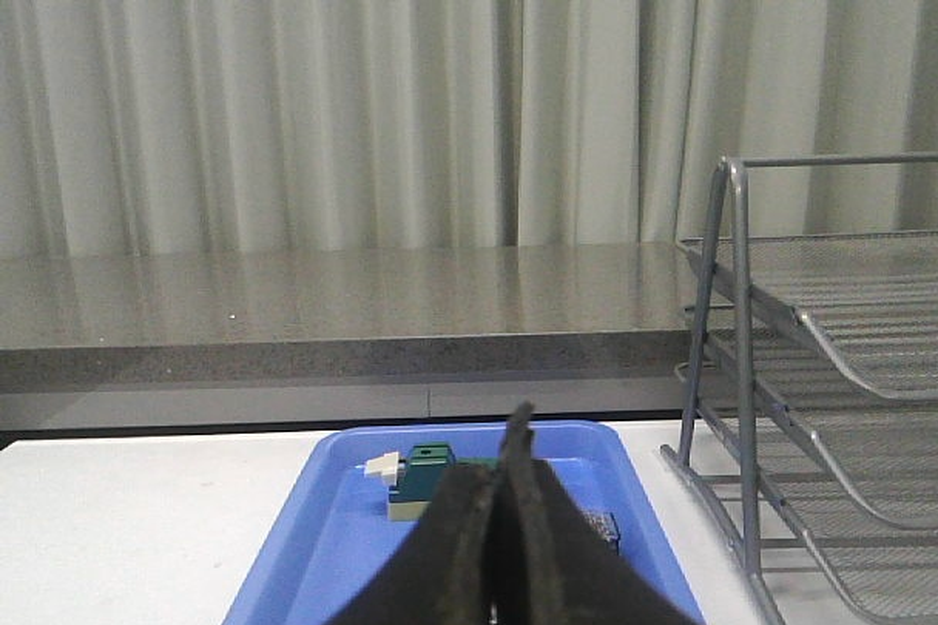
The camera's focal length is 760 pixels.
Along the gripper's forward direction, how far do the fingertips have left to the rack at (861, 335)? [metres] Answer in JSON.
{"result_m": 0.351}
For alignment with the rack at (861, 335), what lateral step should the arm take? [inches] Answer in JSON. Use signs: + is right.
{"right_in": 9.3}
